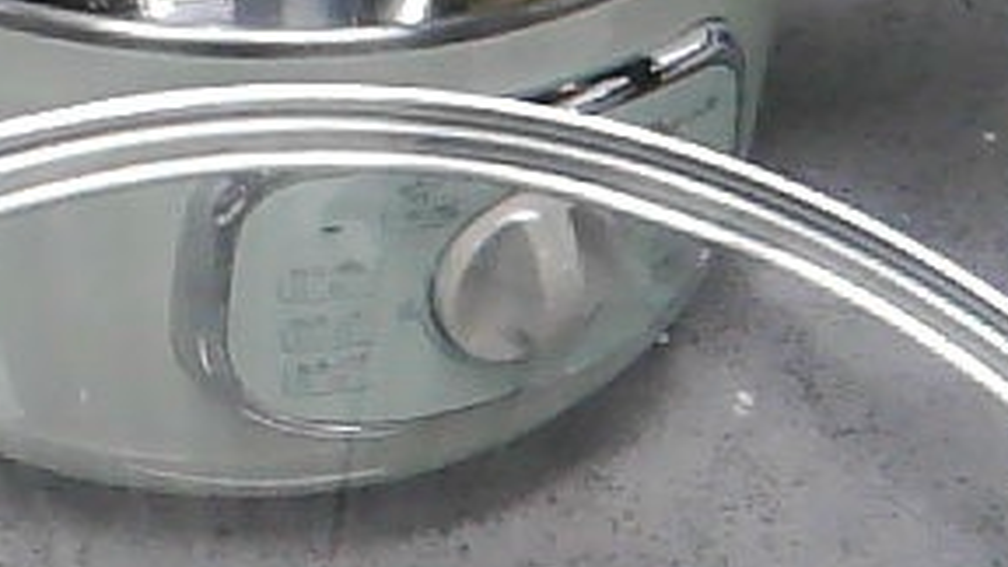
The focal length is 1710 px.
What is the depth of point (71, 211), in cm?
30.3
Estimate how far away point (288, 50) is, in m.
0.279
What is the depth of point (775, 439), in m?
0.419
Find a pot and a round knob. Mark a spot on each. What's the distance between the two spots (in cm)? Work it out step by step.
Pot: at (295, 358), depth ≈ 32.3 cm
Round knob: at (512, 288), depth ≈ 31.9 cm
Difference in the image plane ≈ 4.3 cm
Depth difference = 32.3 - 31.9 = 0.4 cm
Straight-line distance = √(difference in the image plane² + depth difference²) = √(4.3² + 0.4²) = 4.3 cm
